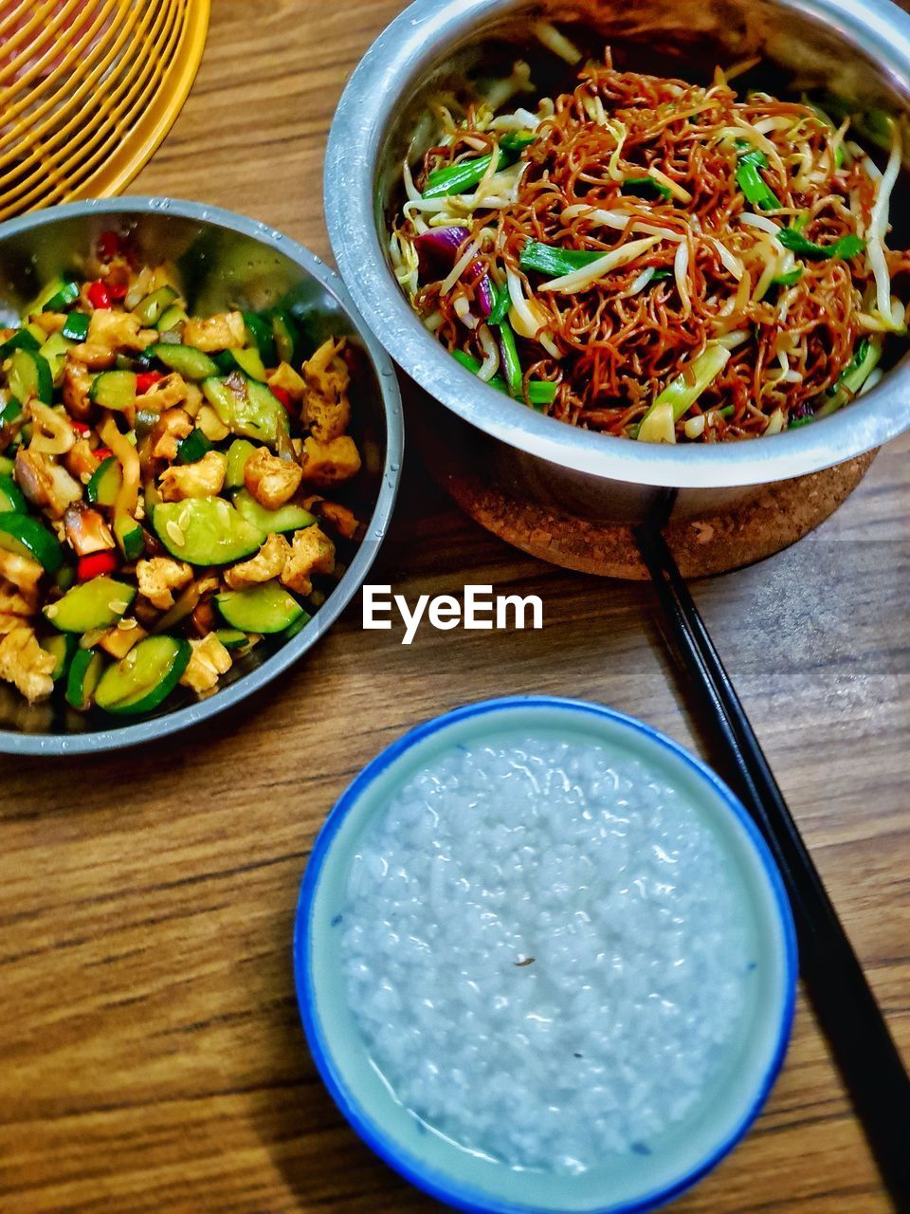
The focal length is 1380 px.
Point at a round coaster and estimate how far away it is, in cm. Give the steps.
Location: (684, 536)
Edge pixels: (466, 514), (823, 521)
Apparent size = sqrt((823 - 466)^2 + (521 - 514)^2) = 357 px
Real size ≈ 11.2 cm
Distance from the camera = focal length * real size / apparent size = 1380 * 11.2 / 357 = 43.3 cm
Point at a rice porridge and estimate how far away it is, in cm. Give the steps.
Location: (546, 949)
Edge pixels: (481, 745), (608, 1153)
Apparent size = sqrt((608 - 481)^2 + (1153 - 745)^2) = 427 px
Real size ≈ 11.6 cm
Distance from the camera = focal length * real size / apparent size = 1380 * 11.6 / 427 = 37.5 cm
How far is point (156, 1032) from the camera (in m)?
0.395
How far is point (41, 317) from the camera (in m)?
0.449
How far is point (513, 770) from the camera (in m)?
0.390
